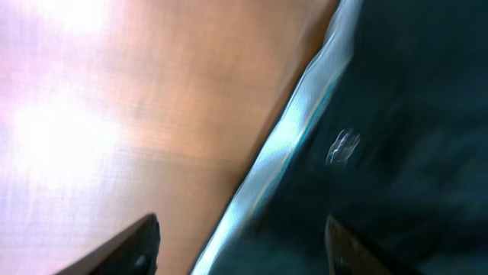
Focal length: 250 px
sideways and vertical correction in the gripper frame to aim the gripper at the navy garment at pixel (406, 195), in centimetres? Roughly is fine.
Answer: 13 centimeters right, 6 centimeters down
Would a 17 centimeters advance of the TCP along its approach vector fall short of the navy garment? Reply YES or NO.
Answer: NO
